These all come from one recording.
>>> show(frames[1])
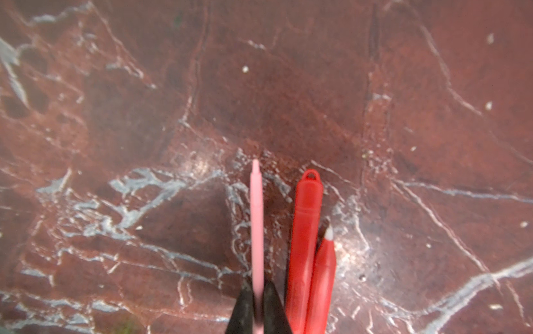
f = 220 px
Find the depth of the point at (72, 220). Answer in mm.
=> 89 millimeters
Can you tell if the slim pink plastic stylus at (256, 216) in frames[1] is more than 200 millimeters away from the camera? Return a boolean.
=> false
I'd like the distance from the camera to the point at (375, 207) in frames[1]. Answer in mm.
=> 82 millimeters
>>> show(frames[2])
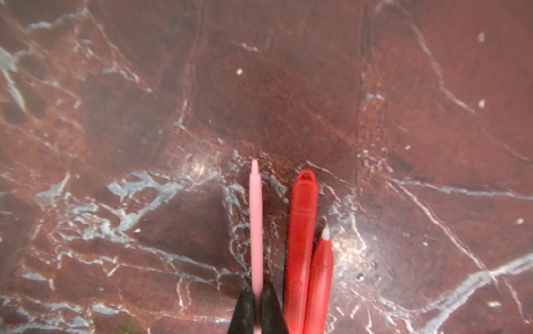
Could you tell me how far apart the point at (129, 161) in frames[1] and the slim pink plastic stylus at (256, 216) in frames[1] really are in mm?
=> 52 millimeters
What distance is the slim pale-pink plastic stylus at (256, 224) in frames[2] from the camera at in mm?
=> 83 millimeters
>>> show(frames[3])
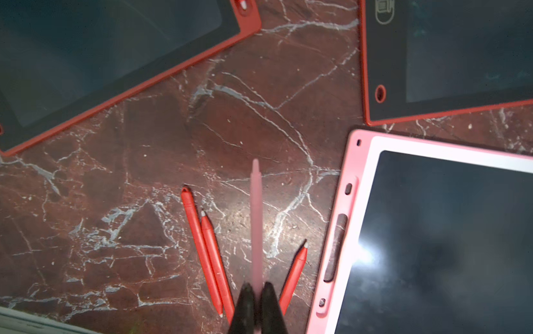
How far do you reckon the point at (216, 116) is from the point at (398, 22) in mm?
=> 139 millimeters
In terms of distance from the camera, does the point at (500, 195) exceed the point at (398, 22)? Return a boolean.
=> true
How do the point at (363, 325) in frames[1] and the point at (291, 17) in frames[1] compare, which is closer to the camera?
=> the point at (291, 17) in frames[1]
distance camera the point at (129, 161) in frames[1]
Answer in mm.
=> 80 millimeters
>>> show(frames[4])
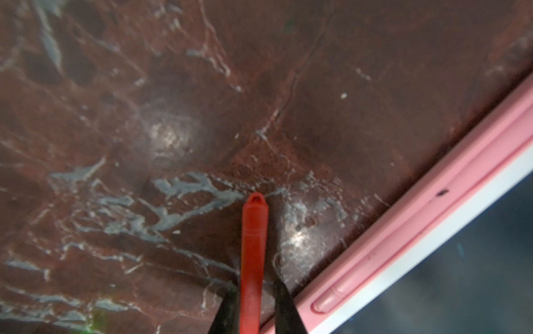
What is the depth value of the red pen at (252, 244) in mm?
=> 80 millimeters
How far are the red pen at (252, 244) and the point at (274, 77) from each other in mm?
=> 54 millimeters
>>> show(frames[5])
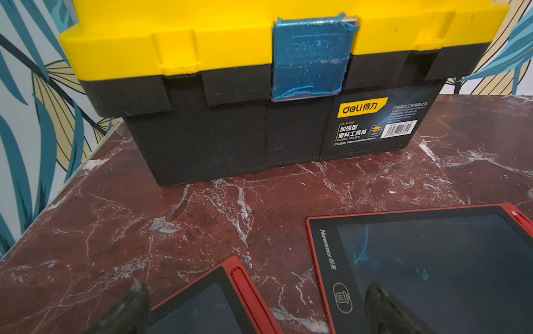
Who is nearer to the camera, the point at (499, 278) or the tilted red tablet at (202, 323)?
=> the tilted red tablet at (202, 323)
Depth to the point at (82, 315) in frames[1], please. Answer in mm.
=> 105 millimeters
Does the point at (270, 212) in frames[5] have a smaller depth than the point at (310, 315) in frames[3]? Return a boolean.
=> false
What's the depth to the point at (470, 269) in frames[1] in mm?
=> 87 millimeters
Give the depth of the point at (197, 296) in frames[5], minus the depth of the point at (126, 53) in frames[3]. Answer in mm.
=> 23 millimeters
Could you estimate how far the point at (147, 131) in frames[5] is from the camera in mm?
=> 190 millimeters
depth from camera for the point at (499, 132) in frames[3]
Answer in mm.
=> 170 millimeters
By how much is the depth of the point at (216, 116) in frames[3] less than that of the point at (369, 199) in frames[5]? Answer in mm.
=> 85 millimeters
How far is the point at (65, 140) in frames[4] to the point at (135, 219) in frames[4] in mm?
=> 32 millimeters
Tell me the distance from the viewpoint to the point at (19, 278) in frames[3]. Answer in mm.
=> 186 millimeters
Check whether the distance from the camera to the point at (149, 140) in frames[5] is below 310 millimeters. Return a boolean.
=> true
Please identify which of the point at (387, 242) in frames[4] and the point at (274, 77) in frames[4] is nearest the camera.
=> the point at (274, 77) in frames[4]
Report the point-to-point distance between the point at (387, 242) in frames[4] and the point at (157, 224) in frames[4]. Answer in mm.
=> 88 millimeters
